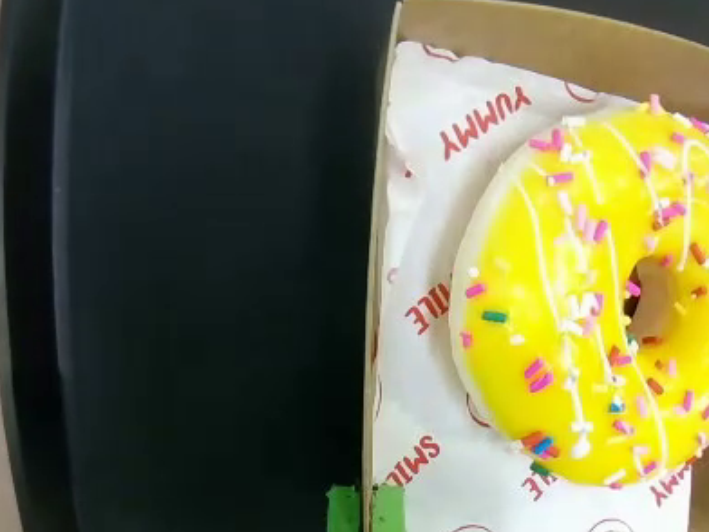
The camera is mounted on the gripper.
Operator: Distance of the black tray located at (192, 237) relative to the yellow donut located at (617, 292)? Use a full sentence.
Robot: The distance of the yellow donut located at (617, 292) from the black tray located at (192, 237) is about 10.8 cm.
Operator: What's the as-the-crow-flies distance from the spot at pixel (389, 203) to the spot at pixel (214, 442)? Use a full sentence.
Robot: The spot at pixel (389, 203) and the spot at pixel (214, 442) sit about 8.7 cm from each other.
Operator: Where along the depth axis is the black tray located at (192, 237), counting from the camera? Use a full sentence.
Robot: The range from the camera to the black tray located at (192, 237) is 17.1 cm.
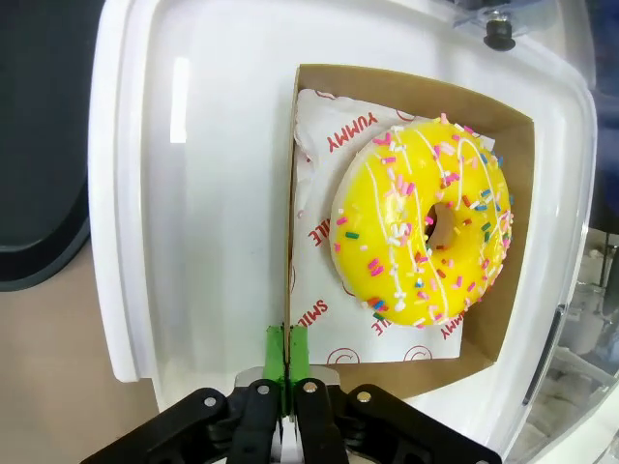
Operator: Distance of the white tray located at (193, 193) relative to the spot at pixel (421, 441)? Use a full sentence.
Robot: The distance of the spot at pixel (421, 441) from the white tray located at (193, 193) is about 11.6 cm.
Operator: What's the as-the-crow-flies distance from the spot at pixel (202, 135) to the spot at pixel (200, 56)? Use a full sentence.
Robot: The spot at pixel (202, 135) and the spot at pixel (200, 56) sit about 3.2 cm from each other.
Operator: Where along the depth axis is the white tray located at (193, 193), counting from the camera? Use a full sentence.
Robot: The range from the camera to the white tray located at (193, 193) is 13.2 cm.
